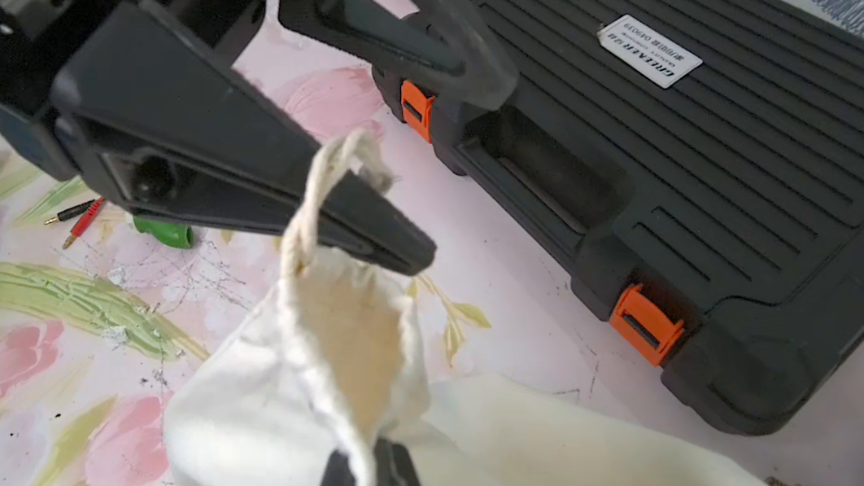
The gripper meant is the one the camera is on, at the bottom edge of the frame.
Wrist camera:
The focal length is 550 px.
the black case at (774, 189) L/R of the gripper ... right
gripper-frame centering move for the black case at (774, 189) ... right by 25.1 cm, down by 7.4 cm
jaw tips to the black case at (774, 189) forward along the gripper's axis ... 23.4 cm
